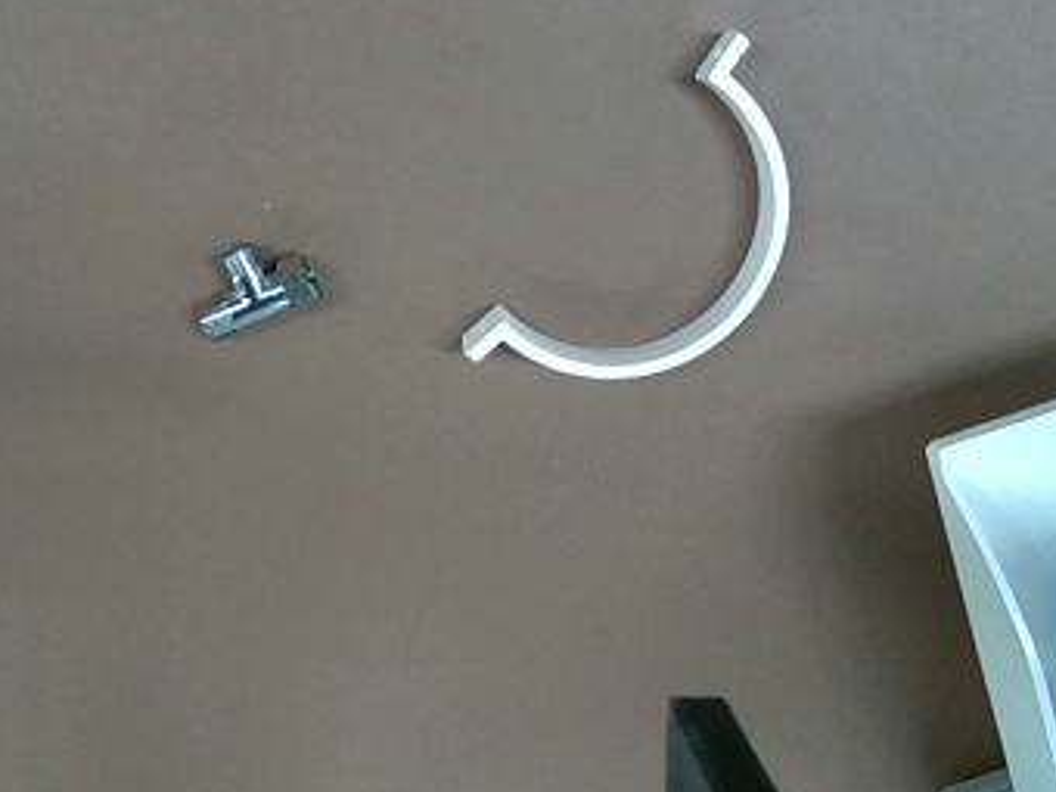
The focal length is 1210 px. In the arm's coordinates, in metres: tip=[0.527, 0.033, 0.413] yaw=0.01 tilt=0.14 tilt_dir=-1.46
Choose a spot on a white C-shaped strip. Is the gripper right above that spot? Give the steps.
White C-shaped strip: at (498, 324)
Where the gripper would land: (359, 208)
Offset right in the image ≈ 0.064 m
Offset up in the image ≈ -0.056 m
Image right, in the arm's axes = (cos(yaw), sin(yaw)) = (cos(0.01), sin(0.01)) = (1.000, 0.010)
Image up, in the arm's axes = (-sin(yaw), cos(yaw)) = (-0.010, 1.000)
Move = offset right * image right + offset up * image up = 0.064 * (1.000, 0.010) + (-0.056) * (-0.010, 1.000) = (0.065, -0.055) m
New position = tip + move = (0.527, 0.033) + (0.065, -0.055) = (0.592, -0.022) m
Length of the move = sqrt(0.065^2 + (-0.055)^2) = 0.085 m
Lined up (within 0.02 m)? 0.085 >= 0.02, so no
